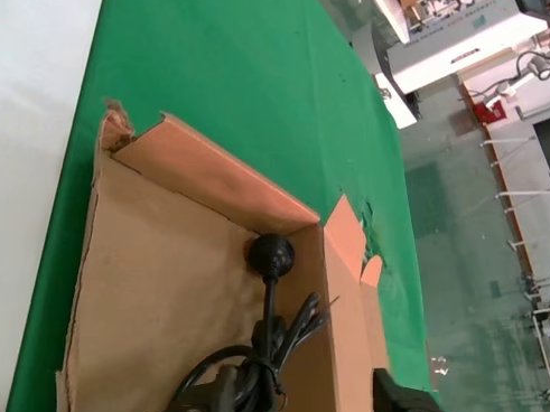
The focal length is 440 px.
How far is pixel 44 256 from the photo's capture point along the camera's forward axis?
223 millimetres

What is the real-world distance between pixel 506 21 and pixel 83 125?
2.845 meters

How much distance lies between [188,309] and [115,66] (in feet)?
0.571

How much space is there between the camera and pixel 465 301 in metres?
3.956

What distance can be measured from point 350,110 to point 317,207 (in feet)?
0.861

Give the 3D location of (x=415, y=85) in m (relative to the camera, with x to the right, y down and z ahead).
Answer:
(0.927, -0.796, 2.904)

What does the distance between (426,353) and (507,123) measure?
302.55 inches

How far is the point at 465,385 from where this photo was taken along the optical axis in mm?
3272

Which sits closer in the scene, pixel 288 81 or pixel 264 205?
pixel 264 205

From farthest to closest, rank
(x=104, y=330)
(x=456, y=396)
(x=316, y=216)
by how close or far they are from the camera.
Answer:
(x=456, y=396) → (x=316, y=216) → (x=104, y=330)

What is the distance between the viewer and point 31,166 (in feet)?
0.766

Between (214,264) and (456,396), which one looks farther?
(456,396)

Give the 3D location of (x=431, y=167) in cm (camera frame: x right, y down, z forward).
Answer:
(160.8, -39.5, 448.6)

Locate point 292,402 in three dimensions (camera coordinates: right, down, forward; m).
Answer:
(0.013, 0.147, 0.323)

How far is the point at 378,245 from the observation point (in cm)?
60.1

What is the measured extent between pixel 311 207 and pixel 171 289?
0.233 m

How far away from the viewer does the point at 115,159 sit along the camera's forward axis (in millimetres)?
267

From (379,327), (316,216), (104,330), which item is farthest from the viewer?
(379,327)

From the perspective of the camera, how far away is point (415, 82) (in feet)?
9.461

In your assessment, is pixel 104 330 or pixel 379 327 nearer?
pixel 104 330

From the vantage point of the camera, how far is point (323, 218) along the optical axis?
49.4cm

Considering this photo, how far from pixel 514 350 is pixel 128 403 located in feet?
18.790

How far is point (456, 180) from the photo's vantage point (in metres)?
5.206
